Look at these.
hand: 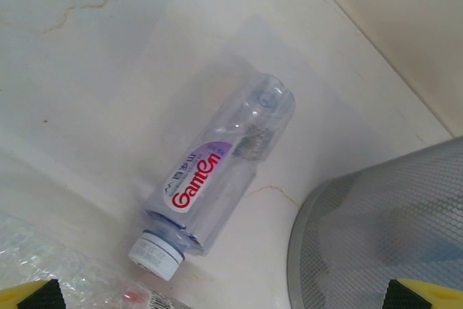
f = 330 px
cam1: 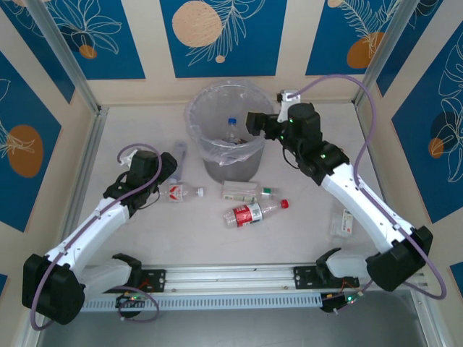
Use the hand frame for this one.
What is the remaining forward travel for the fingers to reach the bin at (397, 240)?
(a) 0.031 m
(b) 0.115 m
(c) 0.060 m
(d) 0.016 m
(b)
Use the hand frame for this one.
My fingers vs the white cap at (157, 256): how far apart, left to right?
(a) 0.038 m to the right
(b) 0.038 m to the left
(b)
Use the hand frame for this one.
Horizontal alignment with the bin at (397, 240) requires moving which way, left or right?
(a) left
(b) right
(b)
